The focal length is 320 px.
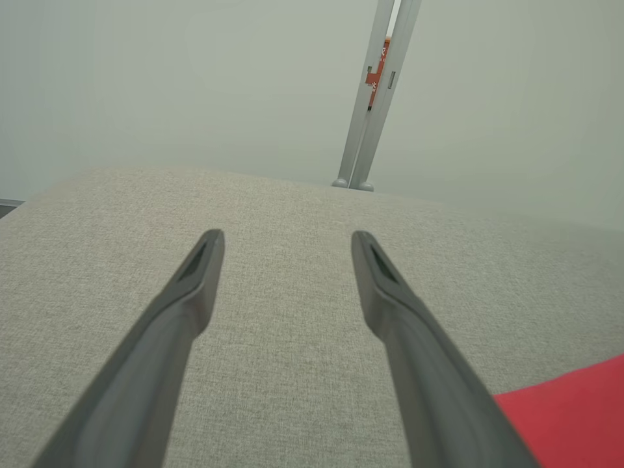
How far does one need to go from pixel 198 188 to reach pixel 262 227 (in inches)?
4.79

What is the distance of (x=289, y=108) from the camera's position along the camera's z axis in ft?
2.321

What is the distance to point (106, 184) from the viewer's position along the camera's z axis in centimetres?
38.1

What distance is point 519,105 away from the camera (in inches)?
28.89

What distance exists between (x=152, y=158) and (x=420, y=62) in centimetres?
64.9

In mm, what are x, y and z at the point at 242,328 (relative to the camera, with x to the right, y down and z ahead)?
(-53, 71, 237)

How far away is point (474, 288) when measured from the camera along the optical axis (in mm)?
320

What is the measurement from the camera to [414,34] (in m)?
0.642

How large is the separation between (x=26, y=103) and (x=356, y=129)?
0.773 metres

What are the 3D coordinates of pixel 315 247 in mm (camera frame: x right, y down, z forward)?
(3, 14, 329)

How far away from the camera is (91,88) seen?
63.8 cm

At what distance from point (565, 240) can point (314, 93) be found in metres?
0.523

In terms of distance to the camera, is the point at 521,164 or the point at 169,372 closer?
the point at 169,372

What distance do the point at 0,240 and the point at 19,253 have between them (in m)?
0.042

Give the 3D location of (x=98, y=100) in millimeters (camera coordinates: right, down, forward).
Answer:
(-484, -305, 653)

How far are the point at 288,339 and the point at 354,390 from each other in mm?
56

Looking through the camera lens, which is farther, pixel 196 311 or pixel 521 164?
pixel 521 164

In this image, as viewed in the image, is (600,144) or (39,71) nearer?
(39,71)

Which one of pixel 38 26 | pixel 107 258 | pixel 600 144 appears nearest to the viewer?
pixel 107 258

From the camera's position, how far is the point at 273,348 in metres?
0.229

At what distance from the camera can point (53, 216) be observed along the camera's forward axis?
31.1 cm

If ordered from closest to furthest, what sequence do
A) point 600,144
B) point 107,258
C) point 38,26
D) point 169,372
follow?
1. point 169,372
2. point 107,258
3. point 38,26
4. point 600,144

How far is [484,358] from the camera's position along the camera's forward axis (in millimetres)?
256
